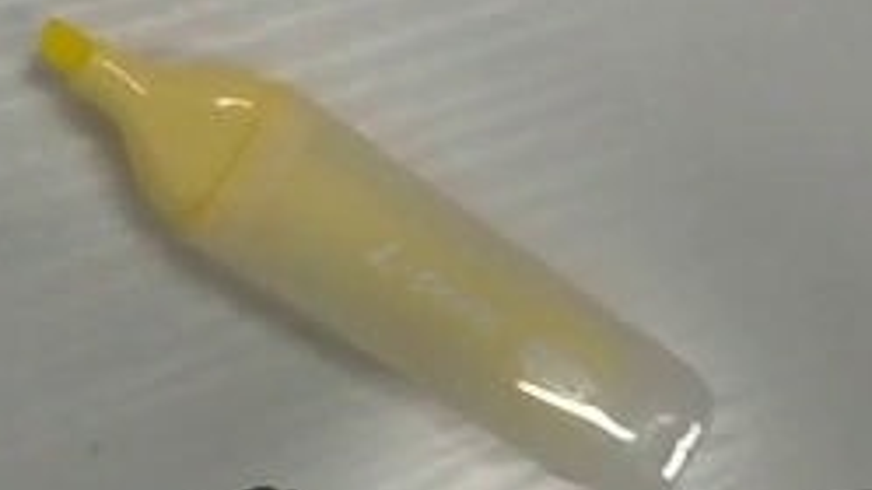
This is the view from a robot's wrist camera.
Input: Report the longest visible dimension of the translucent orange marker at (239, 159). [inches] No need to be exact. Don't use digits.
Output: four inches
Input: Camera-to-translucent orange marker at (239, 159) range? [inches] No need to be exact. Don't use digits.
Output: seven inches
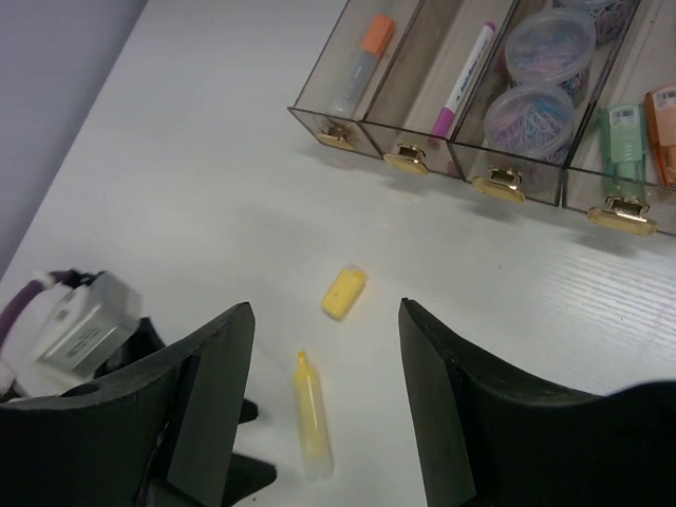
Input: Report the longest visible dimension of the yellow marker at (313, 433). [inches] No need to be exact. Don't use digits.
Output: four inches
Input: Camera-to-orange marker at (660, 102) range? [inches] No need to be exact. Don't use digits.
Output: twelve inches
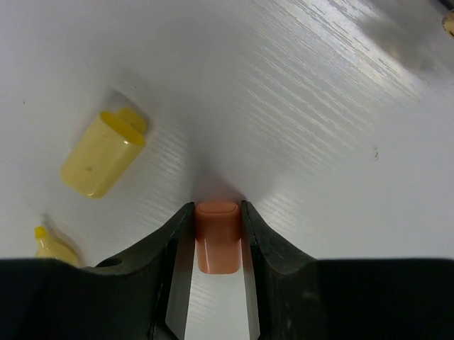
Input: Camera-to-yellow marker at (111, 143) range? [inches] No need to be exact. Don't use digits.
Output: five inches
